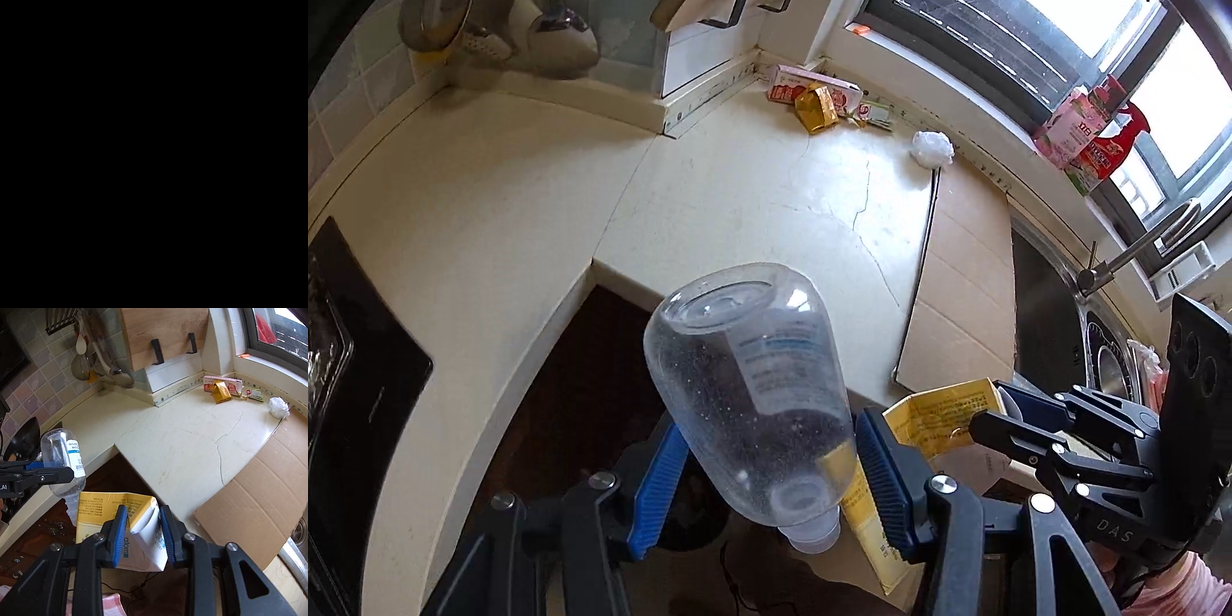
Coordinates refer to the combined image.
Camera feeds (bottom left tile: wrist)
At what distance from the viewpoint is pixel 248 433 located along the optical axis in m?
0.298

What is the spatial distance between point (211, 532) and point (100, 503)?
170 mm

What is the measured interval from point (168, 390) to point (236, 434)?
267 mm

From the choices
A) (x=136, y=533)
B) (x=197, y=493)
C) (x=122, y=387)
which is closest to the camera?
(x=136, y=533)

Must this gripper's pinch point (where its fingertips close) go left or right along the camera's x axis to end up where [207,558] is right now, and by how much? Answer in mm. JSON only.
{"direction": "right", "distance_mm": 35}

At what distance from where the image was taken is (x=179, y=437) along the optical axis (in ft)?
1.122

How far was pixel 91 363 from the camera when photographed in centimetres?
45.5

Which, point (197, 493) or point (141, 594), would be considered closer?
point (197, 493)

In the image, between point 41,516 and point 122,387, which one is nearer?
point 41,516

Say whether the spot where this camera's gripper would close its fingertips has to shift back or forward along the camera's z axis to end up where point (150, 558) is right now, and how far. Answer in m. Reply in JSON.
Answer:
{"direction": "back", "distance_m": 0.029}

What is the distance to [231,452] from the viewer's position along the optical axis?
0.916 feet

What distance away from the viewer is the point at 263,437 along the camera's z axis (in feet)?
0.917

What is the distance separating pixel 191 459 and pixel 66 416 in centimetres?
72.1

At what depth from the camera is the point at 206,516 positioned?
0.214 meters

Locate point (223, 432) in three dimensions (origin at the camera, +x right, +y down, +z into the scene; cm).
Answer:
(16.8, -7.4, 31.9)

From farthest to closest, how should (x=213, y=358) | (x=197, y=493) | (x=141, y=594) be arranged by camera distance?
1. (x=141, y=594)
2. (x=213, y=358)
3. (x=197, y=493)

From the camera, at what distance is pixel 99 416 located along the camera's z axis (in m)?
0.525

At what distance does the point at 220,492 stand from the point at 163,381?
38.4cm

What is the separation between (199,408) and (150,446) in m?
0.193

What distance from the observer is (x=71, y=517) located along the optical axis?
0.180m

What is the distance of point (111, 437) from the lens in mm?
416

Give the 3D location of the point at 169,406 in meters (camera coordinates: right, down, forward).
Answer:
(0.052, -0.177, 0.435)

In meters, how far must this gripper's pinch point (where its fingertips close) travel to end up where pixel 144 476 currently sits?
0.175

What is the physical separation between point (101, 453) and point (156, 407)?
0.739 ft

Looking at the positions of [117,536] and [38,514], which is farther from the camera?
[38,514]

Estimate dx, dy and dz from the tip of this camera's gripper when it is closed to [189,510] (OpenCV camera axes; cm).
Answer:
(7.1, 3.8, 10.8)

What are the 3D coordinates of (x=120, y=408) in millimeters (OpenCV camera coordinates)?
(-125, -202, 513)
